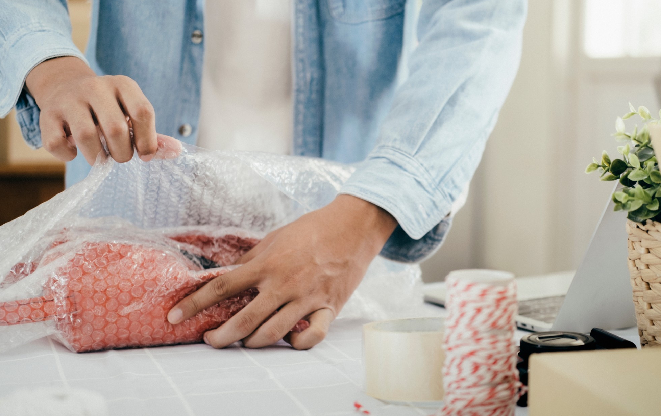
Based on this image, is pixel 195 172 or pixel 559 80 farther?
pixel 559 80

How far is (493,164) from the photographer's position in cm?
234

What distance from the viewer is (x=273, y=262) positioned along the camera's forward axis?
0.60 metres

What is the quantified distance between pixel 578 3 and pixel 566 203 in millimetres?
697

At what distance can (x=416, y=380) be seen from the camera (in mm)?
440

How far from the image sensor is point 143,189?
686 millimetres

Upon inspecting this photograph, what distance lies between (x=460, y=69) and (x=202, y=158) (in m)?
0.35

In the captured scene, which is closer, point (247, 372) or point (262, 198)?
point (247, 372)

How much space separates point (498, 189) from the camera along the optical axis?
2.33 metres

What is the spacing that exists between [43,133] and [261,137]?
486 millimetres

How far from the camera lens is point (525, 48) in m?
2.18

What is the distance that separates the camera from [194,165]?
677 mm

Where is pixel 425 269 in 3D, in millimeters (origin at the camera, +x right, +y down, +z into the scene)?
(391, 252, 2456)

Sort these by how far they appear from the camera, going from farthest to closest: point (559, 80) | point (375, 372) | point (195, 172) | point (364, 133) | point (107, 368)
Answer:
1. point (559, 80)
2. point (364, 133)
3. point (195, 172)
4. point (107, 368)
5. point (375, 372)

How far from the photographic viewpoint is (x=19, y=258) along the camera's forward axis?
588 mm

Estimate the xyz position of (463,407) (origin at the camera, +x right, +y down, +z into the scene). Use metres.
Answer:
(0.08, 0.13, 0.38)

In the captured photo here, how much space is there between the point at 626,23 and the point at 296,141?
1.52 m

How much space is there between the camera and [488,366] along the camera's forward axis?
376mm

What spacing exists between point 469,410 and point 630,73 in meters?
1.92

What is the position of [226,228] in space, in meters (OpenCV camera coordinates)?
(-0.13, 0.02, 0.73)

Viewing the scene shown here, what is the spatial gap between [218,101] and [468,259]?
1.63 m

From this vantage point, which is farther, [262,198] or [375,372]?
[262,198]

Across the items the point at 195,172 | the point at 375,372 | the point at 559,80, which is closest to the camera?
the point at 375,372
